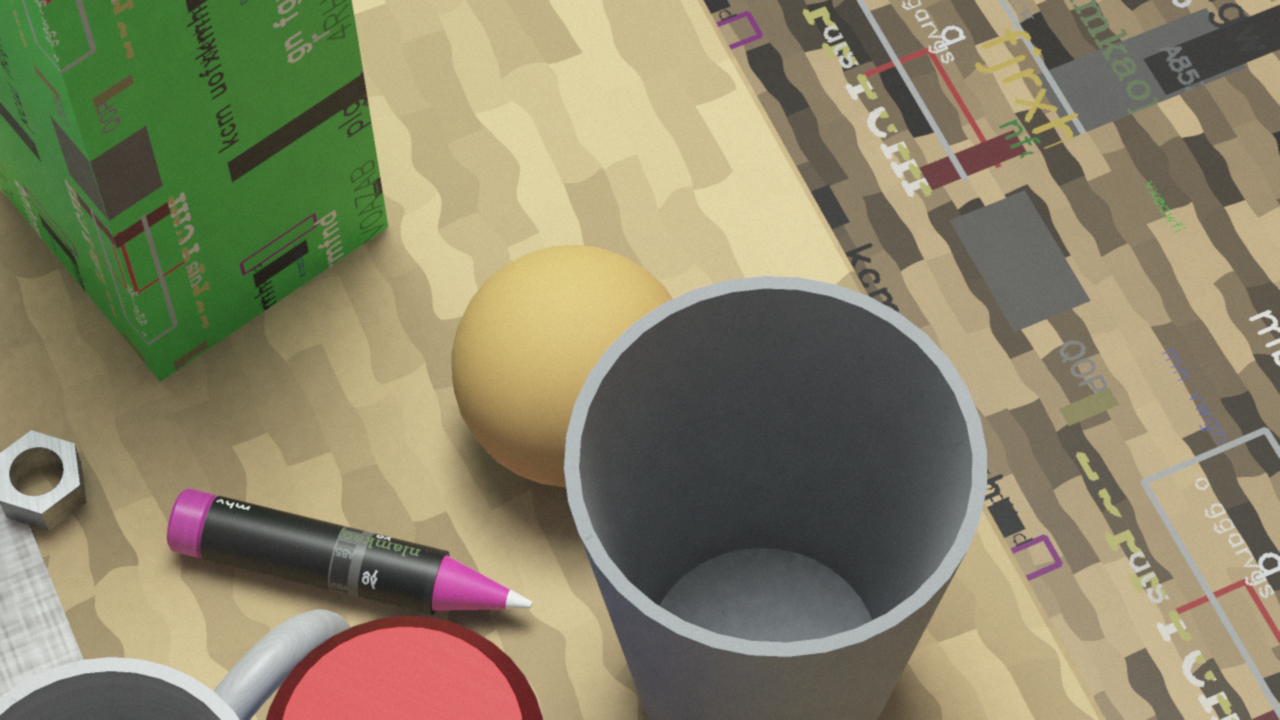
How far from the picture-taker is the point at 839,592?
28.54 inches

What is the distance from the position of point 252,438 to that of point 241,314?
3.2 centimetres

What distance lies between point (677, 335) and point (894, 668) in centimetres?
8.4

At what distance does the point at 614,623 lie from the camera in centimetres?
65.9

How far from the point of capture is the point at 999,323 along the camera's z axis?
162.6 centimetres

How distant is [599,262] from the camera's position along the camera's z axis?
28.04 inches

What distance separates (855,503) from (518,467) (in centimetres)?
7.9

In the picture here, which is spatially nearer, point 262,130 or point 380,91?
point 262,130

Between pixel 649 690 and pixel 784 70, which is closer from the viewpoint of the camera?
pixel 649 690

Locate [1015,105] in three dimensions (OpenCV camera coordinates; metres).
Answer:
(0.204, -0.138, 1.689)

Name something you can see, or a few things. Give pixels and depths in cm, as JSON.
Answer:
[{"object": "ball", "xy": [542, 348], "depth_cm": 69.9}, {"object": "nut", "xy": [51, 502], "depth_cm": 72.8}]

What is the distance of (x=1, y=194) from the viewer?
783 millimetres

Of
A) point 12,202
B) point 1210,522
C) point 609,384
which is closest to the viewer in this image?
point 609,384

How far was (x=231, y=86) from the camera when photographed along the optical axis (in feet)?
2.234

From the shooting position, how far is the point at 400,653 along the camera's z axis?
579 mm

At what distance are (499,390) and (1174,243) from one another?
3.273 feet

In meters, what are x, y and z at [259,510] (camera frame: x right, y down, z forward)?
(-0.089, 0.035, 0.725)

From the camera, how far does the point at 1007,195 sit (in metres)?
1.662
